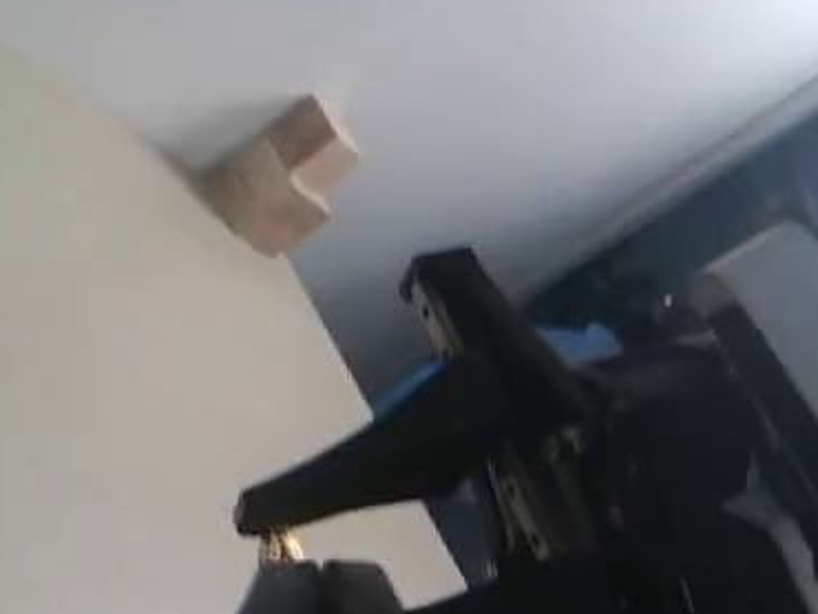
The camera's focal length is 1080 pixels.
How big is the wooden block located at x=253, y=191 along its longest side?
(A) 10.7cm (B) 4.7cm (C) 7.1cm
(A) 10.7cm
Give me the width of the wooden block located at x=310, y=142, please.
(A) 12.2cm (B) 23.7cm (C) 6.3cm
(C) 6.3cm
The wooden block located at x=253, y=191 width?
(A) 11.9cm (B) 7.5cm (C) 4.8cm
(B) 7.5cm
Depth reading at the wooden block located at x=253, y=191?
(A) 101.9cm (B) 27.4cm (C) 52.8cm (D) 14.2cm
(A) 101.9cm
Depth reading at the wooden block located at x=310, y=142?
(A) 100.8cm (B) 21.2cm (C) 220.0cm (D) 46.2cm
(A) 100.8cm
